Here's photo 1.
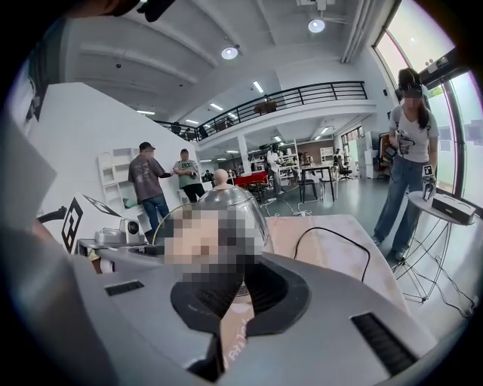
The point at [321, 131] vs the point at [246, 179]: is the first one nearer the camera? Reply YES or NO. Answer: NO
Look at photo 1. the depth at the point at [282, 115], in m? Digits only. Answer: 3.43
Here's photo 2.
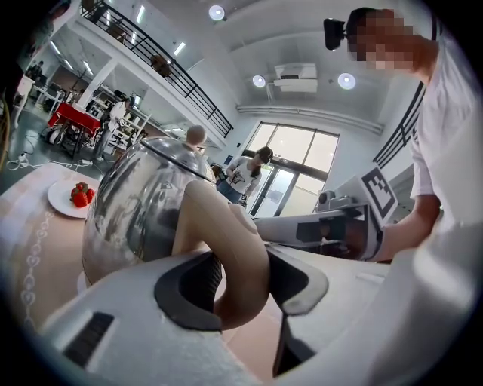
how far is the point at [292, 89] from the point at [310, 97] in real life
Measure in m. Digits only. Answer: 0.93
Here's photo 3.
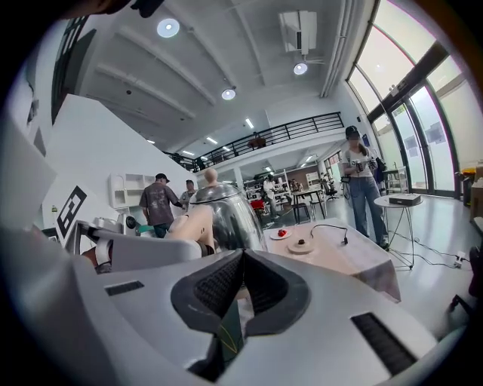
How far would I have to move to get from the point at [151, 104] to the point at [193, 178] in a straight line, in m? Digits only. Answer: 4.27
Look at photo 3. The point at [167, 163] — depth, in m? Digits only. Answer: 2.79
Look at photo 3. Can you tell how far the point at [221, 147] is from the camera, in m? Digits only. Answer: 5.52
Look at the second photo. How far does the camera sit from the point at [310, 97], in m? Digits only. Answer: 3.41
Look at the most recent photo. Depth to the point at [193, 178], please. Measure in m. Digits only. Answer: 3.76
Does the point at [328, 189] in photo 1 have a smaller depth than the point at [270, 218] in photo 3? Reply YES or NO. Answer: YES
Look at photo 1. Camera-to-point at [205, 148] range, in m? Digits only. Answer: 5.33
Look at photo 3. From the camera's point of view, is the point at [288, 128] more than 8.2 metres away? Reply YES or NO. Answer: NO
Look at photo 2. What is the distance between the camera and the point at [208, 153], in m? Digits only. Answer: 5.57
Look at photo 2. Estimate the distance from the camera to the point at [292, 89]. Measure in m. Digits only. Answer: 3.16
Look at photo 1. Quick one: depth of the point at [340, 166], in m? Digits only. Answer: 4.21
